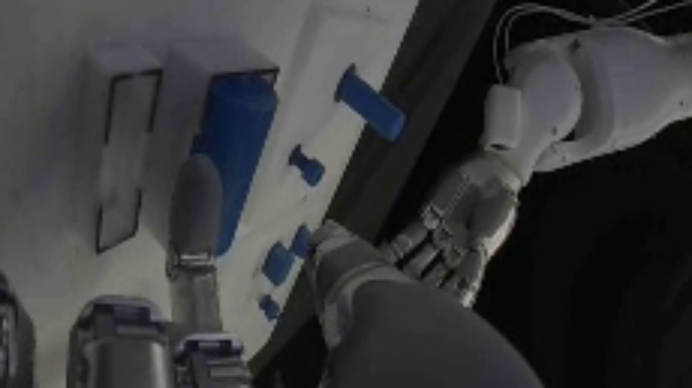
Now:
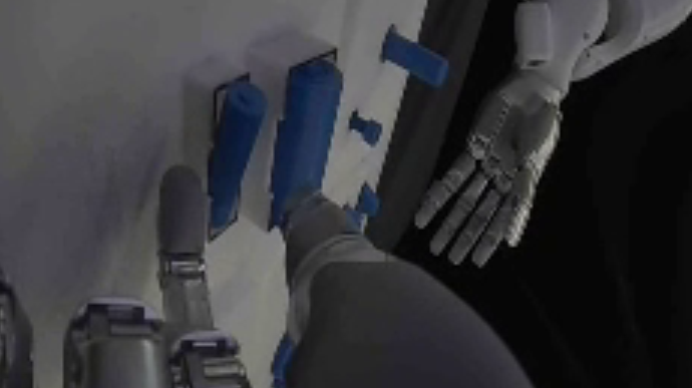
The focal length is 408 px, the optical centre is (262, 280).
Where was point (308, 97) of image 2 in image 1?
[234, 115]
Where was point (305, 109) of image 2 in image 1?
[229, 127]
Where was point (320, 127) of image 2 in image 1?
[245, 151]
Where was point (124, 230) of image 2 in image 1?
out of view
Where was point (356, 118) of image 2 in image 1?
[298, 154]
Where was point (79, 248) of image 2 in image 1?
out of view
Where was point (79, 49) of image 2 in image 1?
out of view
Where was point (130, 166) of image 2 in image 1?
[7, 147]
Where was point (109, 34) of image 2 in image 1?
out of view
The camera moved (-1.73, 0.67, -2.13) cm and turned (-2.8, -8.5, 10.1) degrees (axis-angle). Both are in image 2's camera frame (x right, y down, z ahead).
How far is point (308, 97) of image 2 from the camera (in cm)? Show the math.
In image 1: (234, 115)
Lens distortion: too large to triangulate
Depth ≈ 15.0 cm
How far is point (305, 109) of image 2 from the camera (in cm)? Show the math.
In image 1: (229, 127)
Lens distortion: too large to triangulate
Depth ≈ 15.3 cm
